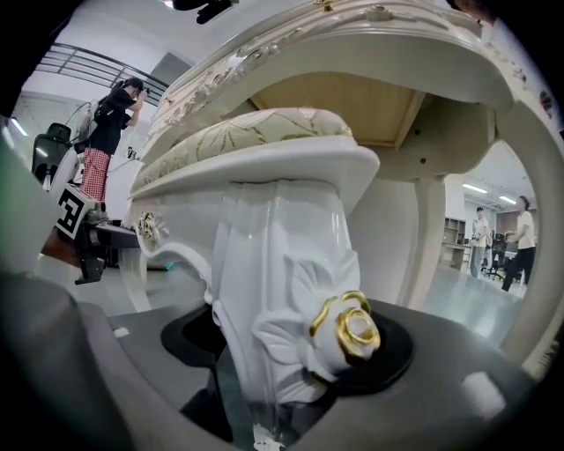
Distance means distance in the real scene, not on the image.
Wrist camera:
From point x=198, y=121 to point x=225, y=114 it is 4.4 cm.
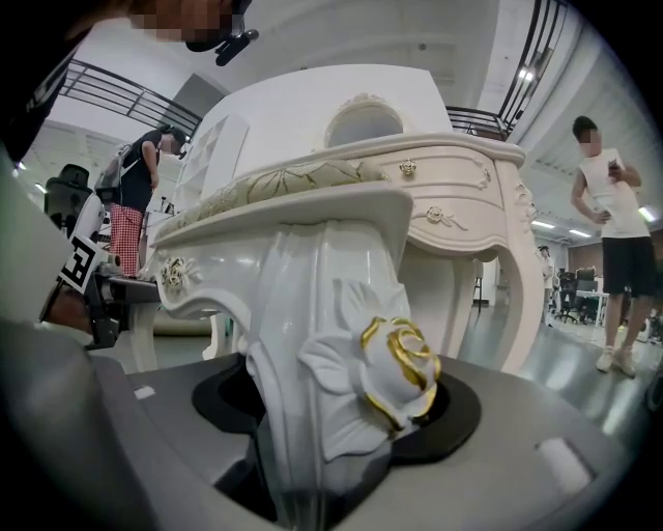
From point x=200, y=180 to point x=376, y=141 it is 155.5 cm.
